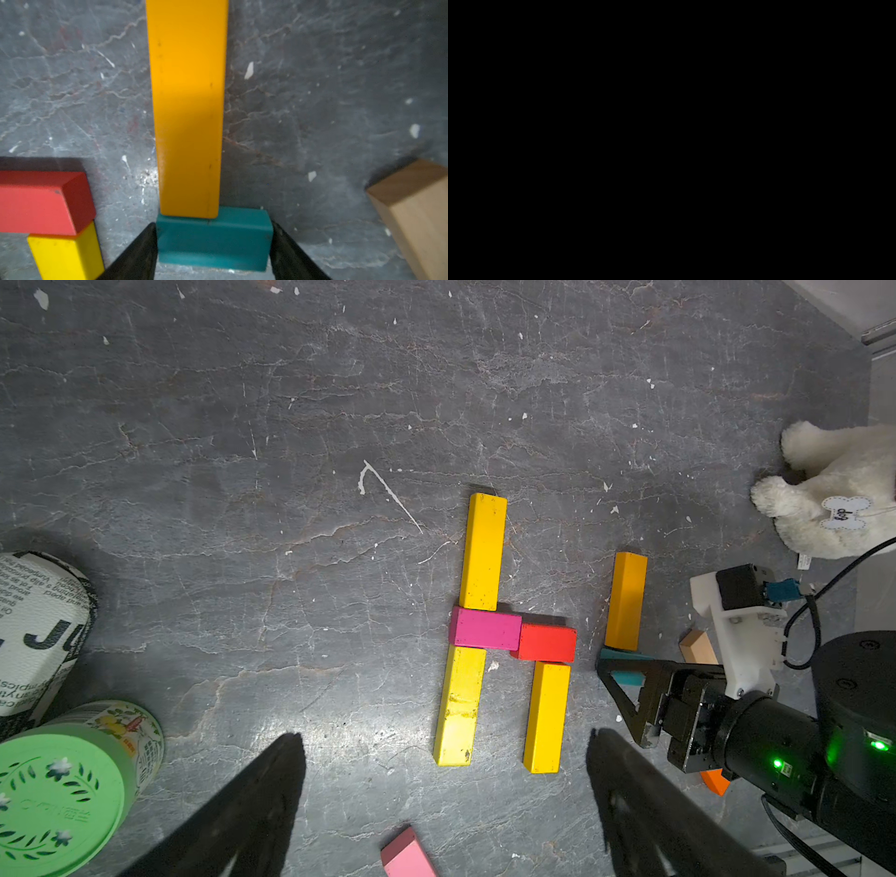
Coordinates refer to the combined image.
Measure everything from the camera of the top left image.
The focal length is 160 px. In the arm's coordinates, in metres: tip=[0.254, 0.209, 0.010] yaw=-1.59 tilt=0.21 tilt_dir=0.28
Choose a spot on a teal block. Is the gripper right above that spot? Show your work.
Teal block: at (213, 237)
Spot straight below the gripper: (218, 229)
Gap right in the picture ≈ -0.001 m
Gap up in the picture ≈ 0.007 m (as if seen from straight overhead; perspective puts the point's pixel below the landing spot)
Picture right, in the arm's axes = (cos(yaw), sin(yaw)) = (cos(-1.59), sin(-1.59)) = (-0.019, -1.000)
Picture up, in the arm's axes = (-sin(yaw), cos(yaw)) = (1.000, -0.019)
Move = gap right × picture right + gap up × picture up = -0.001 × (-0.019, -1.000) + 0.007 × (1.000, -0.019) = (0.007, 0.001) m
Target = tip + move = (0.254, 0.209) + (0.007, 0.001) = (0.261, 0.210) m
Distance to move = √(0.007² + 0.001²) = 0.007 m
Lined up (within 0.02 m)? 0.007 < 0.02, so yes
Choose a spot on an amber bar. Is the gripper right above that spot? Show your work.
Amber bar: at (186, 109)
Spot straight below the gripper: (218, 229)
Gap right in the picture ≈ -0.012 m
Gap up in the picture ≈ 0.068 m
Picture right, in the arm's axes = (cos(yaw), sin(yaw)) = (cos(-1.59), sin(-1.59)) = (-0.019, -1.000)
Picture up, in the arm's axes = (-sin(yaw), cos(yaw)) = (1.000, -0.019)
Move = gap right × picture right + gap up × picture up = -0.012 × (-0.019, -1.000) + 0.068 × (1.000, -0.019) = (0.068, 0.011) m
Target = tip + move = (0.254, 0.209) + (0.068, 0.011) = (0.322, 0.220) m
Distance to move = √(0.068² + 0.011²) = 0.069 m
Lined up (within 0.02 m)? 0.069 ≥ 0.02, so no
